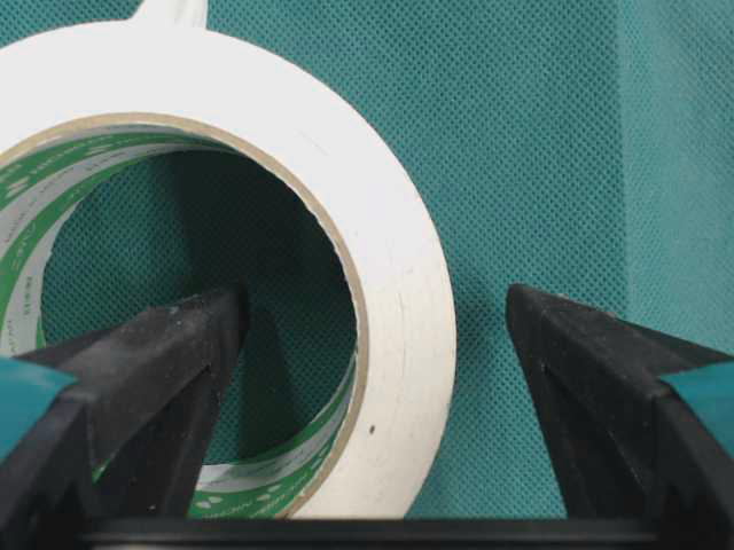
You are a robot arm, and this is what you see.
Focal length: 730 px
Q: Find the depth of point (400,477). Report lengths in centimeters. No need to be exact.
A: about 12 cm
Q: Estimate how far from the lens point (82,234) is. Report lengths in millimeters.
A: about 159 mm
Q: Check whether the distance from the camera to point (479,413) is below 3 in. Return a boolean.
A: false
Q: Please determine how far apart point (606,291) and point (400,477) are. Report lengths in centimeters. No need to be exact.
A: about 7 cm
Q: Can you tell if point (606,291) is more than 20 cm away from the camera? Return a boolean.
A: false
